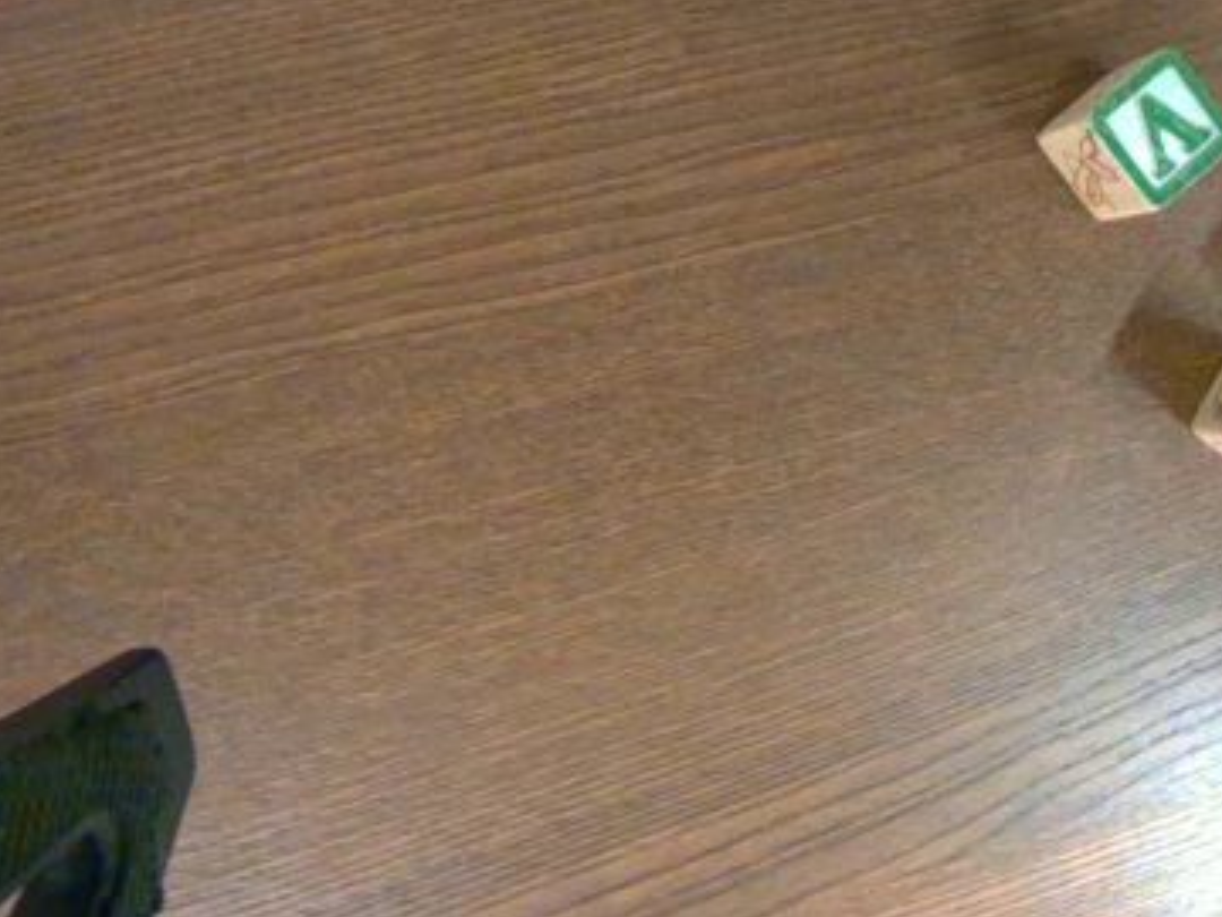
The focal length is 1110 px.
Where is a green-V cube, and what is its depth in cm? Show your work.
Location: (1135, 140)
Edges: (1072, 189), (1205, 89)
Apparent size = sqrt((1205 - 1072)**2 + (189 - 89)**2) = 166 px
True size ~ 4.0 cm
Depth = focal length * true size / apparent size = 1110 * 4.0 / 166 = 26.7 cm
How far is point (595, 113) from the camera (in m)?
0.28
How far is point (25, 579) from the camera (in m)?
0.26
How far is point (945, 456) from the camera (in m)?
0.29
